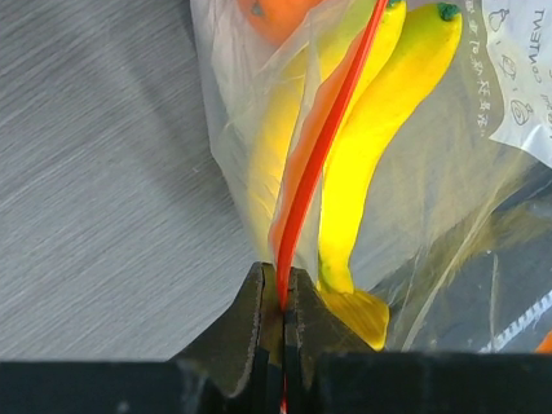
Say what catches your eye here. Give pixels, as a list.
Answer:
- zipper [331, 118]

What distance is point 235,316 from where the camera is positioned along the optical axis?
10.1 centimetres

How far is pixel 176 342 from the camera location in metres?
0.375

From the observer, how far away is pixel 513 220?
0.467 meters

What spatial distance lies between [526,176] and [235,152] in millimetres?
286

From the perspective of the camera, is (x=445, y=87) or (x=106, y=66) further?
(x=445, y=87)

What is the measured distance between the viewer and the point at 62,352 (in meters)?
0.345

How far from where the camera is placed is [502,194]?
451 mm

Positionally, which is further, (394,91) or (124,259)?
(124,259)

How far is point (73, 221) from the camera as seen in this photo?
32.0 cm

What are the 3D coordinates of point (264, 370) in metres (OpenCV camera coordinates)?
(-0.002, 0.025, 0.077)

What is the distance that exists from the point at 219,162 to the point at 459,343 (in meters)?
0.313

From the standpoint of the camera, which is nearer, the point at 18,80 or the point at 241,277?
the point at 18,80

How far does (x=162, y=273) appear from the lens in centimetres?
35.3

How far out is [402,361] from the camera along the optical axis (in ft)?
0.112

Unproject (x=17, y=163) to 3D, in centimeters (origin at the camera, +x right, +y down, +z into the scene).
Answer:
(-15.0, -2.5, 29.8)

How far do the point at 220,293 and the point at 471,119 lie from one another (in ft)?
0.799

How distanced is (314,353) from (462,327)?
1.478 ft
